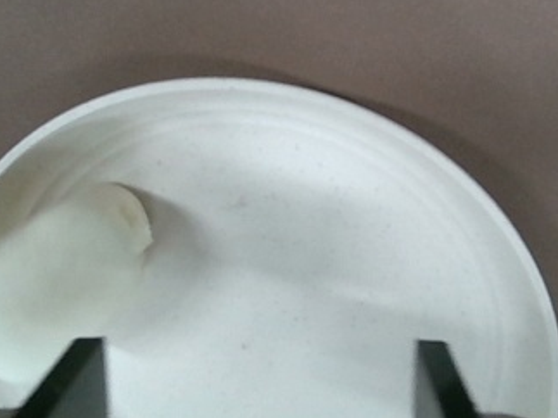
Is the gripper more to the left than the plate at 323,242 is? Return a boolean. true
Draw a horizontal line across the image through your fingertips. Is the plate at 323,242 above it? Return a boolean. True.
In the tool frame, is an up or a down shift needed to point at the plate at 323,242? To aim directly at the plate at 323,242, the end effector must shift, in its own frame, up.
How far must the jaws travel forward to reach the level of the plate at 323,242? The gripper's remaining advance to be level with the plate at 323,242 is 5.2 cm.
